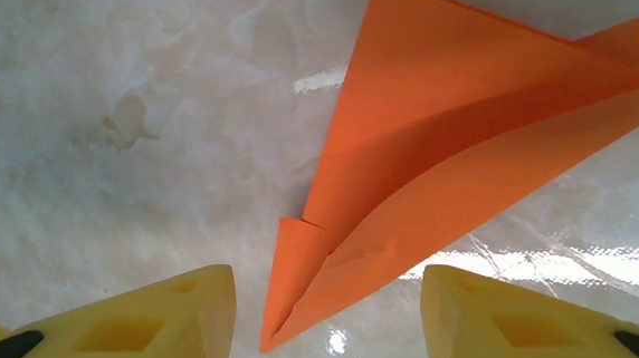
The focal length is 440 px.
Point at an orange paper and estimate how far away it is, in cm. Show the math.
Pixel: (468, 106)
Endpoints: (360, 34), (480, 224)
Apparent size = √((480 - 360)² + (224 - 34)²) = 225 px
True size ≈ 7.7 cm
Depth = focal length · true size / apparent size = 440 · 7.7 / 225 = 15.1 cm
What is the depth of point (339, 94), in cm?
16.6
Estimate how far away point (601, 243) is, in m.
0.13
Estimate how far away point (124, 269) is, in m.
0.27
